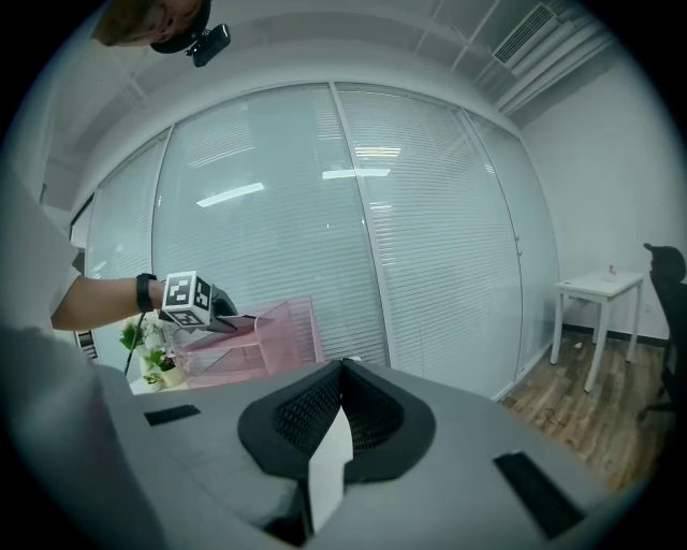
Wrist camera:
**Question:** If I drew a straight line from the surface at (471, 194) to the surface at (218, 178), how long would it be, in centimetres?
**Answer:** 138.0 centimetres.

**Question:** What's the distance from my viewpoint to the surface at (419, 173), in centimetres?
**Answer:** 72.5 centimetres.

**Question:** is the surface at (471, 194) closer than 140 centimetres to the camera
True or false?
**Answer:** True.

